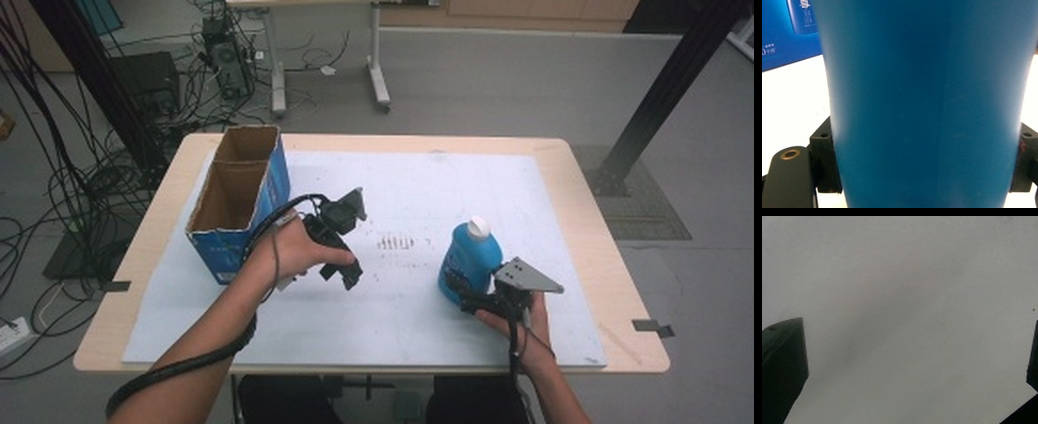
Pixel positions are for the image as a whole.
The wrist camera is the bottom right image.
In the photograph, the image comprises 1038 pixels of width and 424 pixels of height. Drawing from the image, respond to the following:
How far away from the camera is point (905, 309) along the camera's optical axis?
0.601 ft

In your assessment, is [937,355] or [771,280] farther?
[937,355]

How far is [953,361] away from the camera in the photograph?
195mm

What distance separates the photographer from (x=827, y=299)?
177 millimetres

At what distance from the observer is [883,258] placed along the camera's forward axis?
0.573 feet

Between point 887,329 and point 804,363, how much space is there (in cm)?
9.1

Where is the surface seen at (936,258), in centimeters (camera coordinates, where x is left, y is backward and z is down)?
(-2.4, -17.8, -4.1)

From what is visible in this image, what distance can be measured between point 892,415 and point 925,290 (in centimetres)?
9.4

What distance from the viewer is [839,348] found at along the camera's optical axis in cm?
18.5

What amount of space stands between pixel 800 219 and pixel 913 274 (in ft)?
0.262

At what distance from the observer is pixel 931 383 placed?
19.7 centimetres

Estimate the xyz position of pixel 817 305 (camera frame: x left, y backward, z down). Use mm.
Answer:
(55, -177, -10)

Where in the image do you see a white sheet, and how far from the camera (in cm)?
[874, 258], 17.4 cm

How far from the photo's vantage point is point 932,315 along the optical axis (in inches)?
7.33

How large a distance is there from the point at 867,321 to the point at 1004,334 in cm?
9.7

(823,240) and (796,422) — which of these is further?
(796,422)

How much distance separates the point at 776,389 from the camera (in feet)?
0.252
